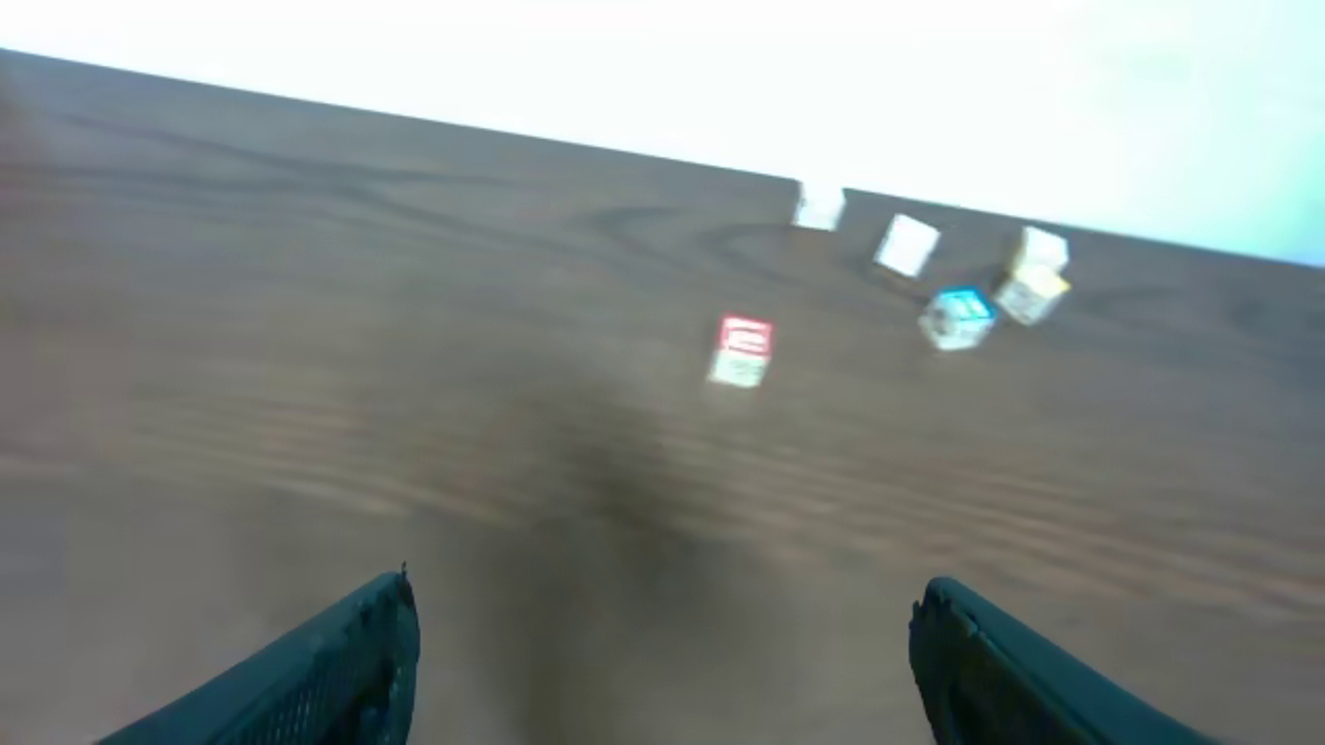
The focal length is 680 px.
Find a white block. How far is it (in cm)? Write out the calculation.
Position in the image: (907, 245)
Edges: (895, 269), (919, 221)
Apparent size = √((919 - 895)² + (269 - 221)²) = 54 px
Real size ≈ 4.0 cm
Depth = focal length · real size / apparent size = 680 · 4.0 / 54 = 50.4 cm
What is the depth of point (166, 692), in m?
0.273
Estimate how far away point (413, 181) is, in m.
0.497
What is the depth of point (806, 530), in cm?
36.6
